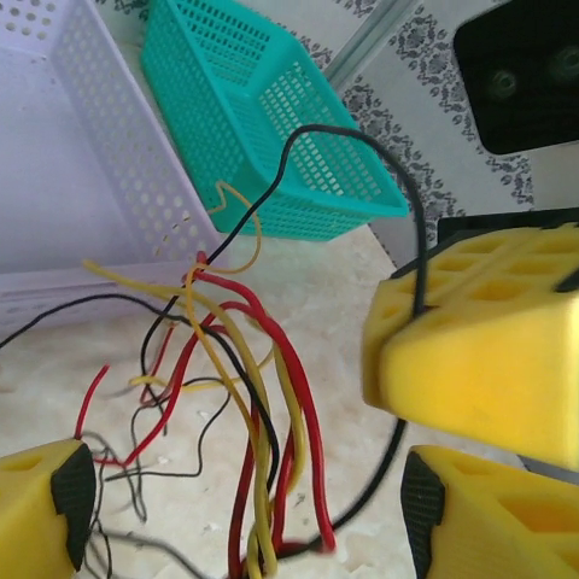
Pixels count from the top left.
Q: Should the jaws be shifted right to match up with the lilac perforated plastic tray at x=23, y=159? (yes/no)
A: No
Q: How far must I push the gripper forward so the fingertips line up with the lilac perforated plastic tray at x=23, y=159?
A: Around 32.9 cm
